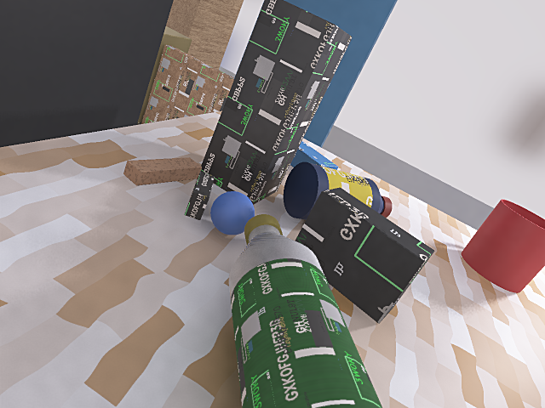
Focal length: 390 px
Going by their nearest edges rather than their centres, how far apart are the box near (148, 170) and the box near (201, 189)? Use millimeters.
21 mm.
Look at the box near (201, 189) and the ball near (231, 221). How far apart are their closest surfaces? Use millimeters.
5 mm.
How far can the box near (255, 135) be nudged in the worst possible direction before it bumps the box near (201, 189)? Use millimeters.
36 mm.
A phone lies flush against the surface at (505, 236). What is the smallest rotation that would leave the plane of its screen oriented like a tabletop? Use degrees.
90 deg.
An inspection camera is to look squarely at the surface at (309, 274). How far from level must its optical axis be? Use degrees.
86 deg.
